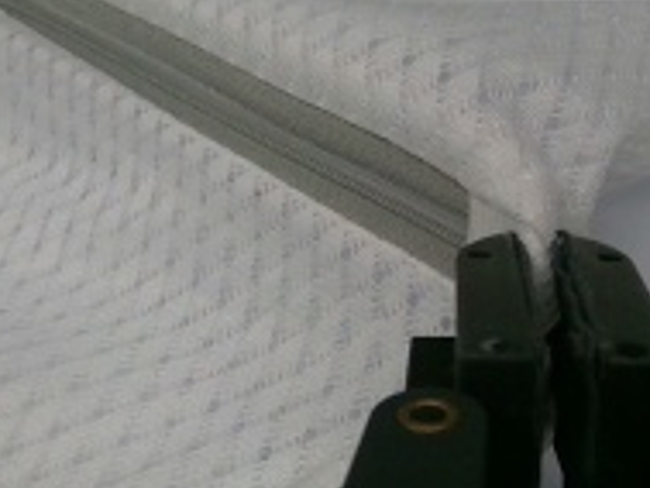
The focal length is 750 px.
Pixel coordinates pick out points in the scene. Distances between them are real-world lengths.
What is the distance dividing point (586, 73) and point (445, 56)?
30 mm

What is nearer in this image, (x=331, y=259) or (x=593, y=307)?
(x=593, y=307)

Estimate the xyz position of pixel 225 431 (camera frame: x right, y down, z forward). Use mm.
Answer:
(-15, 29, 120)

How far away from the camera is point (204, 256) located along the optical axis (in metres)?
0.15

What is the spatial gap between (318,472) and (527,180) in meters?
0.05

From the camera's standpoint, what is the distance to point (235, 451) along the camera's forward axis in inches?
4.53

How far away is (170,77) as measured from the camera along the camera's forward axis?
17.3cm

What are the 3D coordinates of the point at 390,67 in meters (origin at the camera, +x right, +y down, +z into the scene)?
(0.012, -0.031, 0.132)

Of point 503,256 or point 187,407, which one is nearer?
point 503,256

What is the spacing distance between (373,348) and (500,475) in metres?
0.05

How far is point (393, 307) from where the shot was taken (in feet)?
0.41

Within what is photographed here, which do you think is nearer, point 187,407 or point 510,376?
point 510,376

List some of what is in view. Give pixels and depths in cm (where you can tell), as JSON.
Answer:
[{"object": "zipper", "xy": [163, 77], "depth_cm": 17.4}, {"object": "mesh bag", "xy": [80, 345]}]

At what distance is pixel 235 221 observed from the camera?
0.499ft

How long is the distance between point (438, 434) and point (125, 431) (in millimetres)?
74

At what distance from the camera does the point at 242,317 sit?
0.454 feet

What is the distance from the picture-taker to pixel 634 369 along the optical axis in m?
0.07

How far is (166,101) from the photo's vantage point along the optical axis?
0.568 feet
